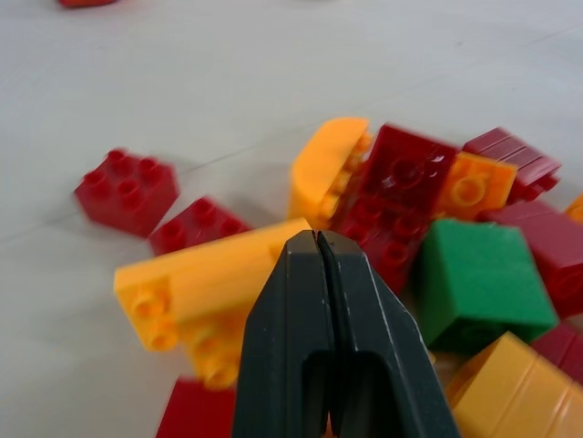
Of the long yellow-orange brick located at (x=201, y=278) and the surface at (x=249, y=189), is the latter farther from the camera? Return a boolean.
True
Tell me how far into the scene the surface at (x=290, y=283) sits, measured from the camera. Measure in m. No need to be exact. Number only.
0.07
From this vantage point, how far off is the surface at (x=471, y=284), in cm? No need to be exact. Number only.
11
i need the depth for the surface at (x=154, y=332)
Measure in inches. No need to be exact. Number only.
4
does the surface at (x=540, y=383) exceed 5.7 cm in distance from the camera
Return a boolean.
True
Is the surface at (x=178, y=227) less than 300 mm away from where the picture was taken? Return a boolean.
True
